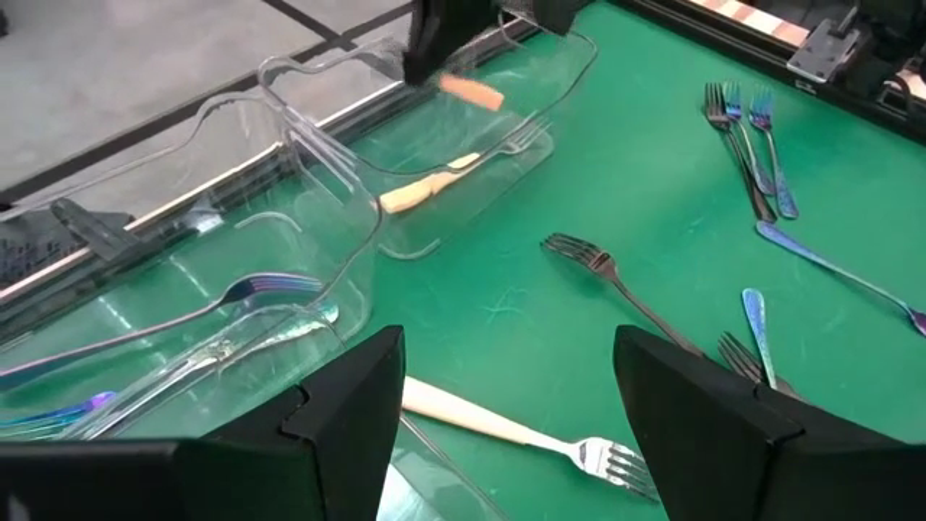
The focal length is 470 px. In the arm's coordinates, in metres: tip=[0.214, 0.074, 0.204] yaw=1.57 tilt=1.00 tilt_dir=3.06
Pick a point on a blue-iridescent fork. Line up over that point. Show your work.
Blue-iridescent fork: at (262, 282)
Where the gripper would land: (447, 507)
Offset right in the picture ≈ -0.136 m
Offset up in the picture ≈ 0.139 m
Picture right, in the arm's axes = (cos(yaw), sin(yaw)) = (cos(1.57), sin(1.57)) = (0.001, 1.000)
Picture up, in the arm's axes = (-sin(yaw), cos(yaw)) = (-1.000, 0.001)
Move = offset right × picture right + offset up × picture up = -0.136 × (0.001, 1.000) + 0.139 × (-1.000, 0.001) = (-0.139, -0.136) m
Goal = tip + move = (0.214, 0.074) + (-0.139, -0.136) = (0.075, -0.062) m
Distance to move = √((-0.139)² + (-0.136)²) = 0.194 m
Lined up before the move (within 0.02 m)? 0.194 ≥ 0.02, so no
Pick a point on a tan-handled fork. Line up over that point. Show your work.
Tan-handled fork: at (599, 456)
Where the gripper would land: (447, 507)
Offset right in the picture ≈ 0.091 m
Offset up in the picture ≈ 0.027 m
Picture right, in the arm's axes = (cos(yaw), sin(yaw)) = (cos(1.57), sin(1.57)) = (0.001, 1.000)
Picture up, in the arm's axes = (-sin(yaw), cos(yaw)) = (-1.000, 0.001)
Move = offset right × picture right + offset up × picture up = 0.091 × (0.001, 1.000) + 0.027 × (-1.000, 0.001) = (-0.027, 0.091) m
Goal = tip + move = (0.214, 0.074) + (-0.027, 0.091) = (0.187, 0.165) m
Distance to move = √((-0.027)² + 0.091²) = 0.095 m
Lined up before the move (within 0.02 m)? 0.095 ≥ 0.02, so no
